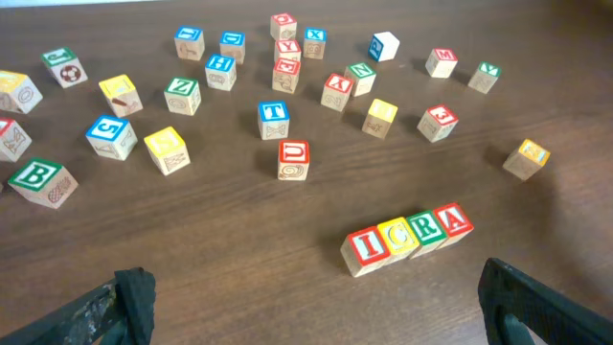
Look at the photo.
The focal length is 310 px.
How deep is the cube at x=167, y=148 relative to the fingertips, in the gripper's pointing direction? 8.4 inches
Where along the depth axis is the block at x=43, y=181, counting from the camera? 10.5 inches
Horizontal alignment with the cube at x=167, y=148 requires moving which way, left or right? left
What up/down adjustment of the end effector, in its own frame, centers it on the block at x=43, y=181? down by 2.0 inches
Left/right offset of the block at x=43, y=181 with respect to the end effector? left by 9.0 inches
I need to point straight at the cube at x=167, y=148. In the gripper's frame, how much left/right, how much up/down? left by 5.4 inches, then down by 1.6 inches
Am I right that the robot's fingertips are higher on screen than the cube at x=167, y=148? no
